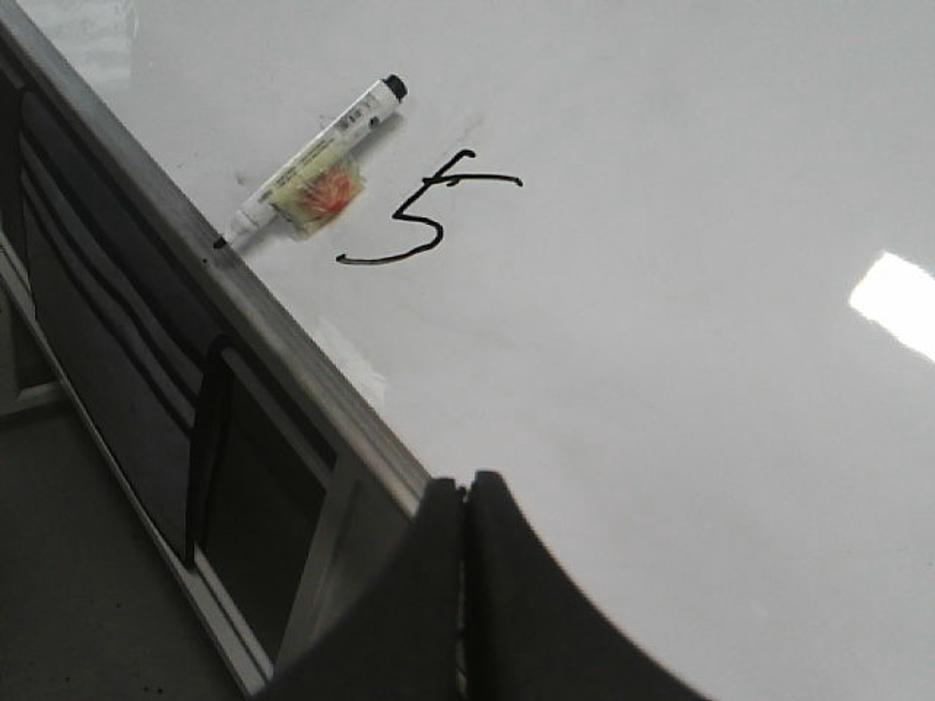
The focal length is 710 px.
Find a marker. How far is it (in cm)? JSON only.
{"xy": [377, 102], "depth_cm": 40.2}
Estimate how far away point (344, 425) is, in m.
0.344
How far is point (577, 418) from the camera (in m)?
0.308
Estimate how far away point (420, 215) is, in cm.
37.3
